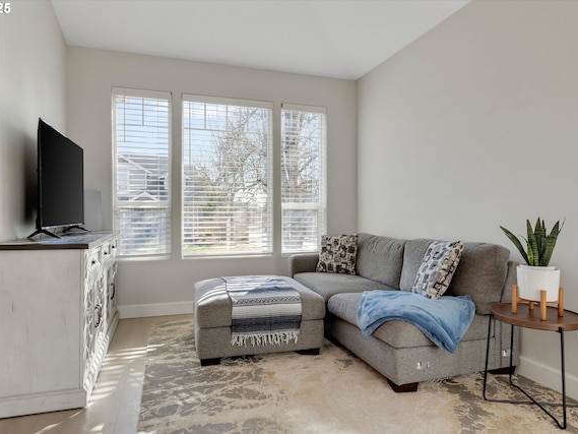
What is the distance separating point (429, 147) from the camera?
3.52 m

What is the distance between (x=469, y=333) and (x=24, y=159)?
3.19 meters

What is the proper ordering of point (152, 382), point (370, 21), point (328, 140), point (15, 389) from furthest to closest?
1. point (328, 140)
2. point (370, 21)
3. point (152, 382)
4. point (15, 389)

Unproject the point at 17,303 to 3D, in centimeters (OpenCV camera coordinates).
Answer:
(-147, 47, 207)

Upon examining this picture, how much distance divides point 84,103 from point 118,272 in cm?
177

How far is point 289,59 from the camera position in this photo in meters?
4.26

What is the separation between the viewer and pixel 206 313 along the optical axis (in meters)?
2.70

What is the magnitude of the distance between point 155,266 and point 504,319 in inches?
129

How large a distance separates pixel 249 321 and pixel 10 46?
7.69ft

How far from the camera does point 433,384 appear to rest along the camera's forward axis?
95.1 inches

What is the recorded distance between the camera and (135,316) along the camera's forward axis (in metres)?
4.00

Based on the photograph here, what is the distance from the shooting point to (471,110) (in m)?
3.04

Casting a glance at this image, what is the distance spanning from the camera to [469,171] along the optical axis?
10.0 feet

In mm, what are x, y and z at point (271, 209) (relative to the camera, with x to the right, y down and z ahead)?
(-203, -84, 4500)

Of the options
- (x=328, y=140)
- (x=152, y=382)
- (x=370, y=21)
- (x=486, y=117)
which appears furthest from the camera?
(x=328, y=140)

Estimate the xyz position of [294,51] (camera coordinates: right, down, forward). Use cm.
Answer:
(6, -180, 413)

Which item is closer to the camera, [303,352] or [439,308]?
[439,308]

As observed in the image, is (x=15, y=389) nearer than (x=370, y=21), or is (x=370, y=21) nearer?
(x=15, y=389)

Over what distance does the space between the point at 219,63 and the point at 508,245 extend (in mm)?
3412

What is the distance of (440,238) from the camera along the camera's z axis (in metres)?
3.38

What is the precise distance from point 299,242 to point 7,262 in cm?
307

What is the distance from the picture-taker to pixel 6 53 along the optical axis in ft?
7.51

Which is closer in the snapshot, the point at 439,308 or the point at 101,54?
the point at 439,308
